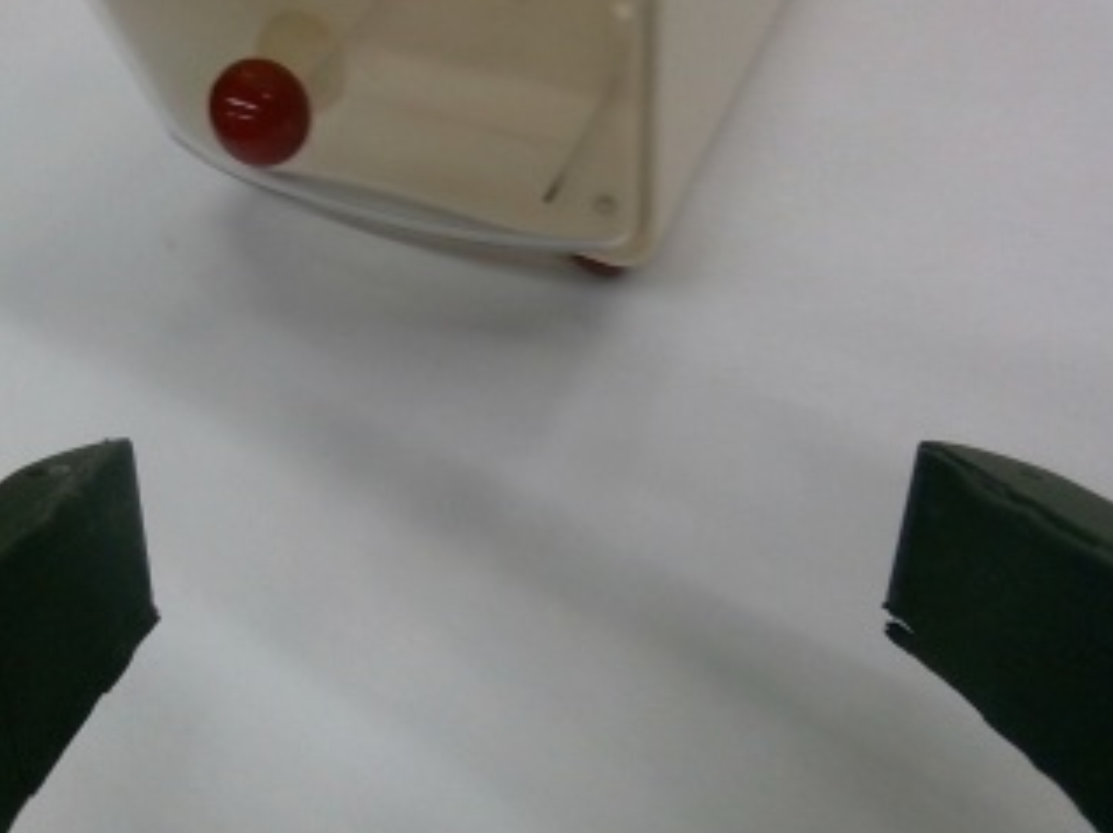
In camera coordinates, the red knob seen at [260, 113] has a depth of 5.1 inches.
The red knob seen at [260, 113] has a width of 0.7 inches.
